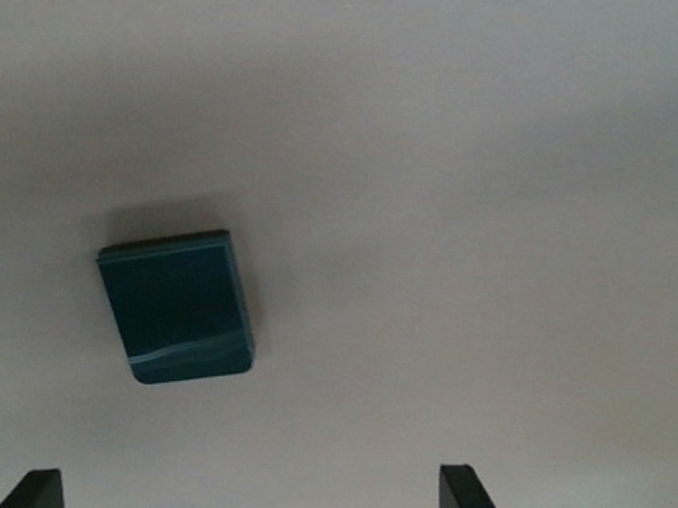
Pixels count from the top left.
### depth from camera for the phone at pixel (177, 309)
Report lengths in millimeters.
around 339 mm

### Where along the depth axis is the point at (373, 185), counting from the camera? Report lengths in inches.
around 13.1 in

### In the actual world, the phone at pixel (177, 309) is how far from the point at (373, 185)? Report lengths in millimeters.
around 123 mm

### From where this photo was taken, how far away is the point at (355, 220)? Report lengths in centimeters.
around 34.1 cm

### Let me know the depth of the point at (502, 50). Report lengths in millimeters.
around 307 mm

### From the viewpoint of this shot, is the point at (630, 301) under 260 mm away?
no

